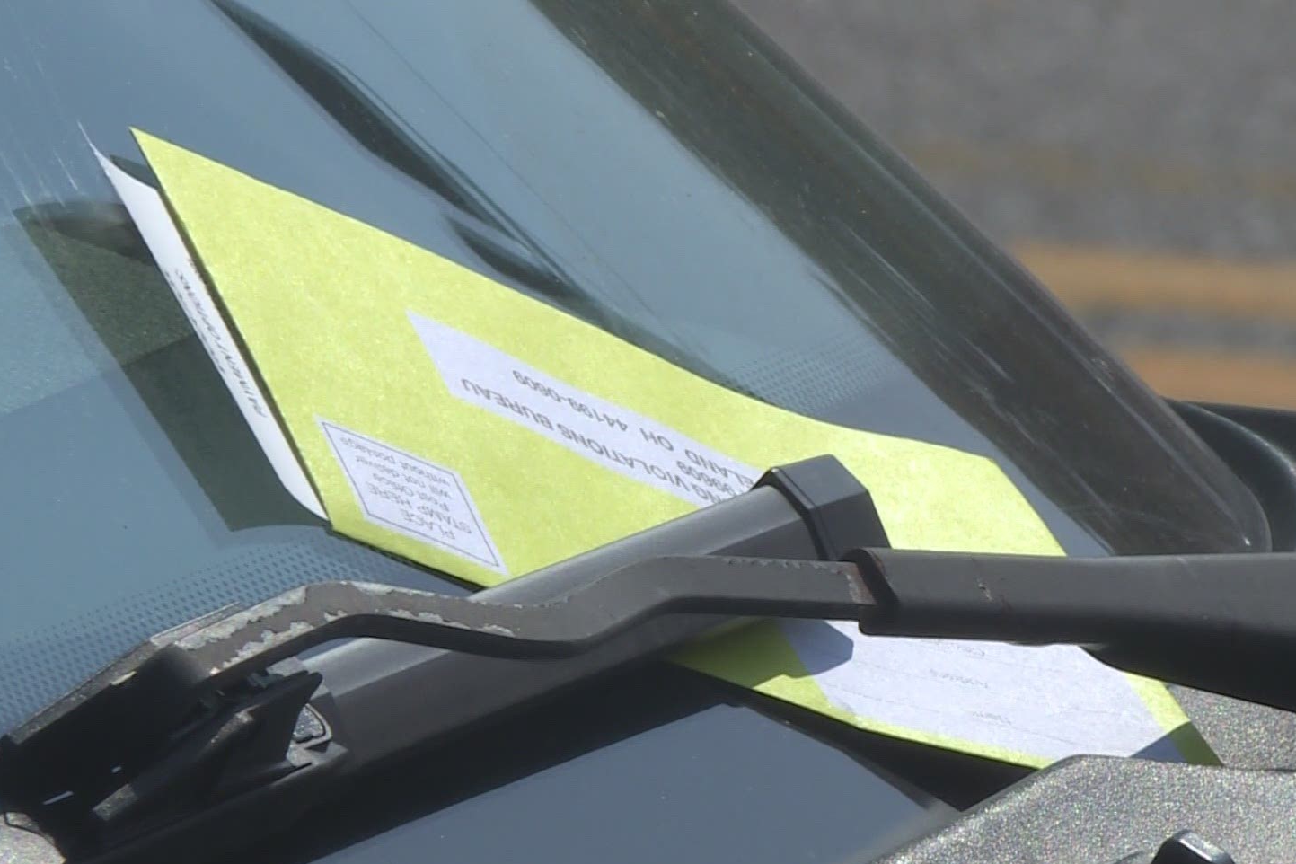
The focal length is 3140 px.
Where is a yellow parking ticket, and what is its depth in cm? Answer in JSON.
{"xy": [610, 462], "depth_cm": 46.3}
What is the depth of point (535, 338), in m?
0.480
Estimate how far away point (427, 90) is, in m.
0.516
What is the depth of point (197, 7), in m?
0.504
